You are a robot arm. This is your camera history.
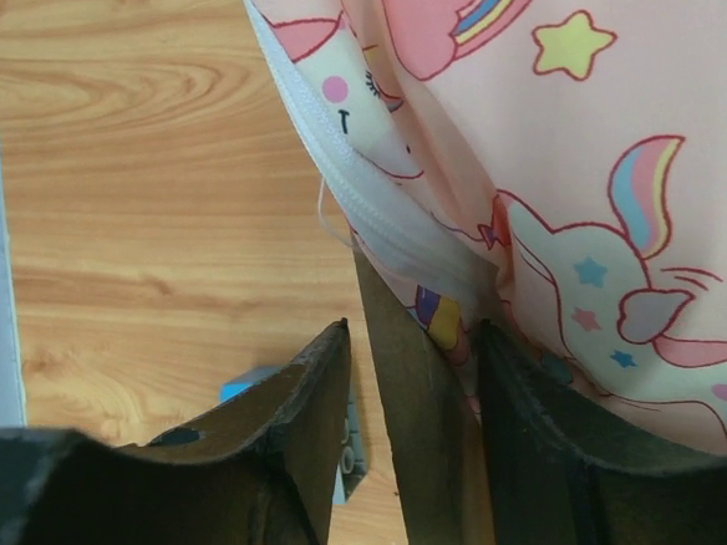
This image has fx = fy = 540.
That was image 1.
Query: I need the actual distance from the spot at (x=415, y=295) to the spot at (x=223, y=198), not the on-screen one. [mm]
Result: 199
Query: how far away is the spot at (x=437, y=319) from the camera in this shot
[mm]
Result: 131
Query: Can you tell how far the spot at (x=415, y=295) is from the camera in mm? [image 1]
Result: 127
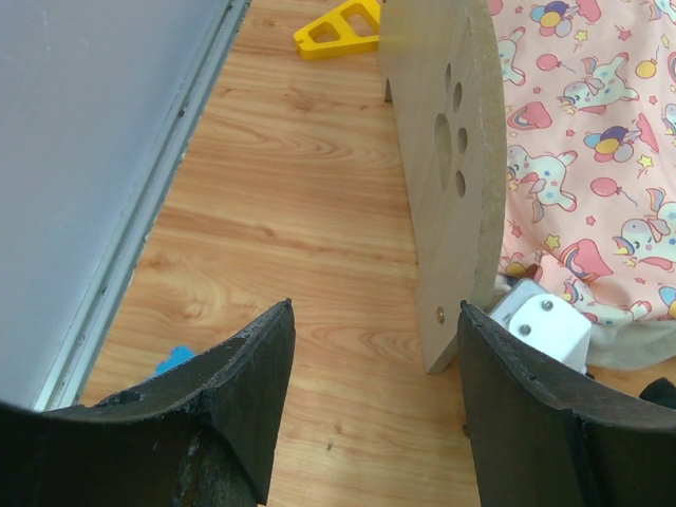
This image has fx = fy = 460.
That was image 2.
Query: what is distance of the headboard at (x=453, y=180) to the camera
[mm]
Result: 261
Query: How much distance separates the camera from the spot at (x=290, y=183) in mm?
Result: 487
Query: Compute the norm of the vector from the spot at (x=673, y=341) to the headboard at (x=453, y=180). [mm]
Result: 198
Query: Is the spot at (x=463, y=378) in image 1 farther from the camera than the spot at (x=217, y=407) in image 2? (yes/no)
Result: yes
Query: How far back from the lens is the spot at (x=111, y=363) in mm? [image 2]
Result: 409
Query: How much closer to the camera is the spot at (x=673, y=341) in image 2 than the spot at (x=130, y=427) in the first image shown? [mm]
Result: 49
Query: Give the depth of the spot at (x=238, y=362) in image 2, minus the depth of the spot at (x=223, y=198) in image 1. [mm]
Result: -205
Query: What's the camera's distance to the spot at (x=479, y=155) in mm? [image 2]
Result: 214
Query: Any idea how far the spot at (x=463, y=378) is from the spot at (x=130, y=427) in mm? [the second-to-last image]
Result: 270
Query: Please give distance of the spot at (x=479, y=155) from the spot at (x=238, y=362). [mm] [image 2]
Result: 163
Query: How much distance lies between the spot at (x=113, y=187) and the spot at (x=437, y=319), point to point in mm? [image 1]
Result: 259
